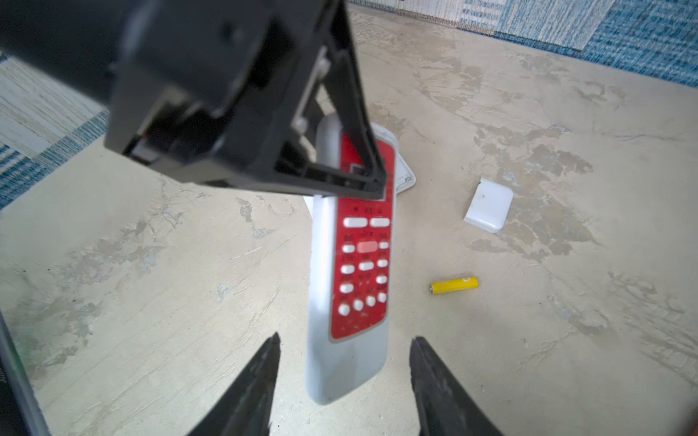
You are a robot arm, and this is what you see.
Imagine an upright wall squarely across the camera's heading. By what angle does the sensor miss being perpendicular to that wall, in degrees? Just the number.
28
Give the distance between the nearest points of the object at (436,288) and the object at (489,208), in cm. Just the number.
5.4
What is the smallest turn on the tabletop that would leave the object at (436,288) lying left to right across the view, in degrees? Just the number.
7
